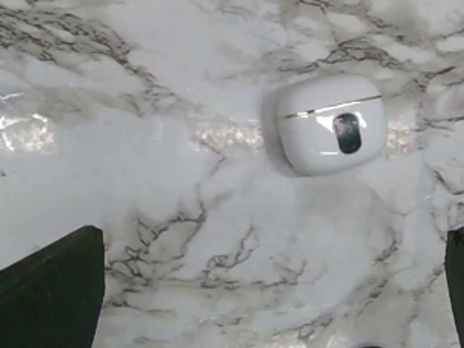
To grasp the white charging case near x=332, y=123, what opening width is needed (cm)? ~5.2 cm.
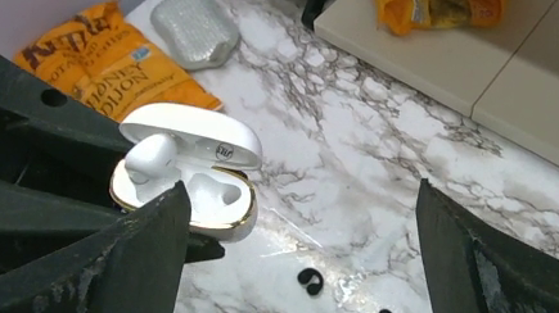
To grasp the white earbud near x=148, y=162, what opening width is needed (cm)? ~1.8 cm.
